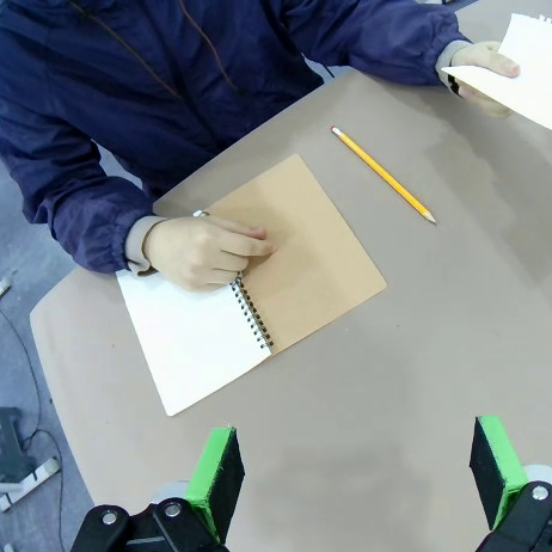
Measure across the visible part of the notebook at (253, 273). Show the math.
Real span ≈ 28.1 cm
Edges: (139, 343), (342, 219)
Span in the image = √((342 - 139)² + (343 - 219)²) = 238 px
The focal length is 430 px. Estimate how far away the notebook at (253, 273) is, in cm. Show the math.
Depth = focal length × real span / span in the image = 430 × 28.1 / 238 = 50.8 cm
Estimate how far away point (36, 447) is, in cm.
150.4
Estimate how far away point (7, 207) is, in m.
1.99
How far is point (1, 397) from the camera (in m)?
1.62
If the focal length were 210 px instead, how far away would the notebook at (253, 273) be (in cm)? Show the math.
Depth = focal length × real span / span in the image = 210 × 28.1 / 238 = 24.8 cm
